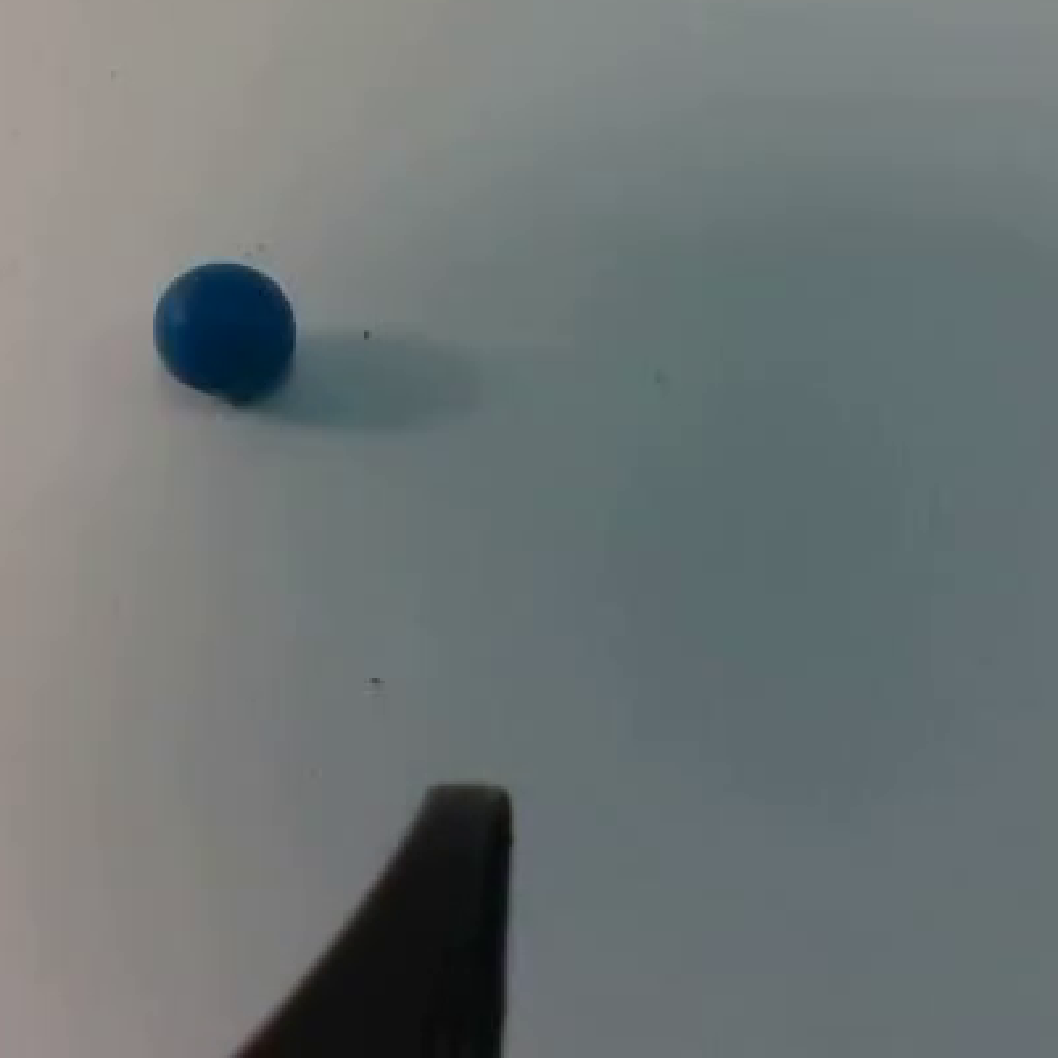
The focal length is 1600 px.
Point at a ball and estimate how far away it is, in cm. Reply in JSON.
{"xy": [228, 333], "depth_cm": 49.0}
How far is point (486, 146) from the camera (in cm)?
60.6
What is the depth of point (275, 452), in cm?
50.5
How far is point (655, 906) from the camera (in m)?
0.399
